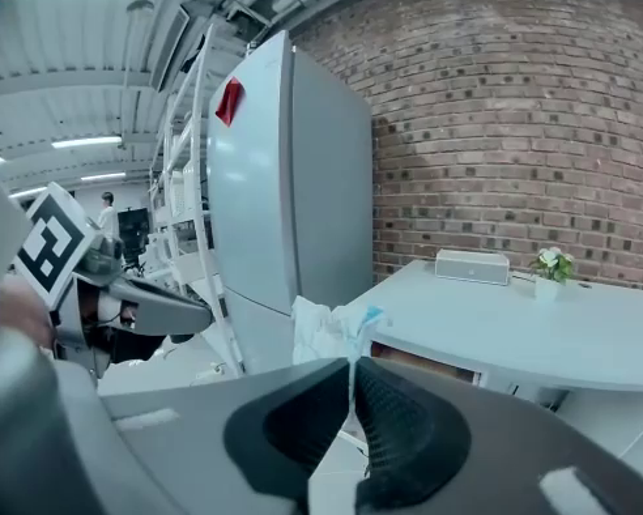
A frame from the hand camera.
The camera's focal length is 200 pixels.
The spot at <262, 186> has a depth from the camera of 52 centimeters.
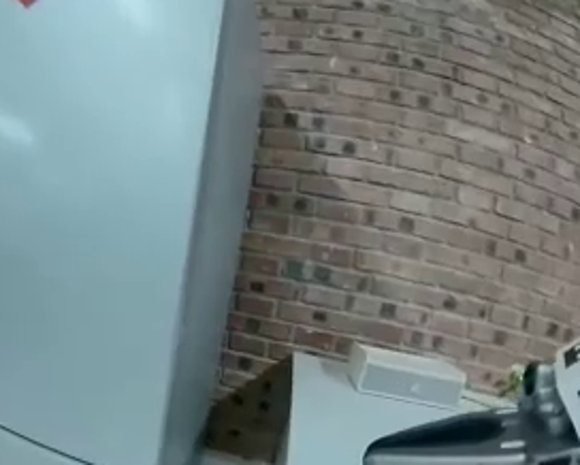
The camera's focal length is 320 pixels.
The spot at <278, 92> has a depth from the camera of 94 centimeters.
